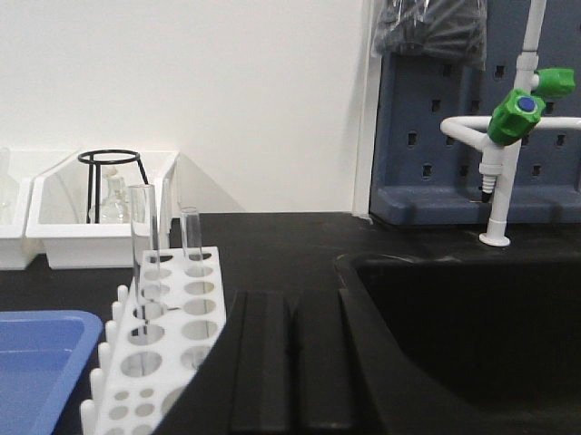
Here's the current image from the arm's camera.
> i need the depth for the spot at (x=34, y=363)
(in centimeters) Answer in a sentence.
Seen from the camera, the spot at (x=34, y=363) lies at a depth of 39.7 centimeters.
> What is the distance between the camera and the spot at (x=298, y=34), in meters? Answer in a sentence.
The distance from the camera to the spot at (x=298, y=34) is 0.724 meters.
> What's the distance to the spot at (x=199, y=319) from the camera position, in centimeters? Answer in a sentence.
The spot at (x=199, y=319) sits 30.9 centimeters from the camera.
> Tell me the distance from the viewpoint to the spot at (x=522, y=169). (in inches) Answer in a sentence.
Looking through the camera, the spot at (x=522, y=169) is about 32.3 inches away.
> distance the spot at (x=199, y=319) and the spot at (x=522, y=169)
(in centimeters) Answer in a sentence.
The 3D distance between the spot at (x=199, y=319) and the spot at (x=522, y=169) comes to 71.5 centimeters.
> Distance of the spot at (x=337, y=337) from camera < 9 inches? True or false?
True
